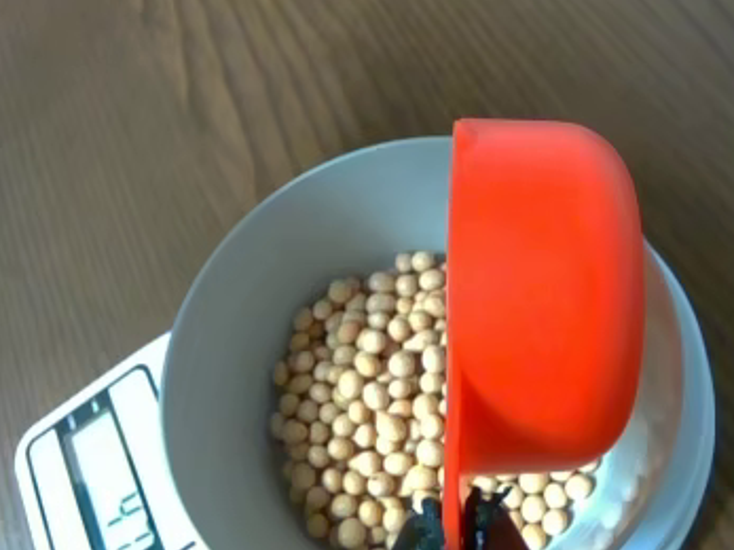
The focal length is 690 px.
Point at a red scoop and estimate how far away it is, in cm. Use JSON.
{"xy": [544, 223], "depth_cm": 9.5}
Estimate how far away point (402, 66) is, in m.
0.302
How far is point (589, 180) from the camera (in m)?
0.099
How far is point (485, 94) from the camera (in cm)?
28.8
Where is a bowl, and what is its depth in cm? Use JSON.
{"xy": [362, 210], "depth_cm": 19.2}
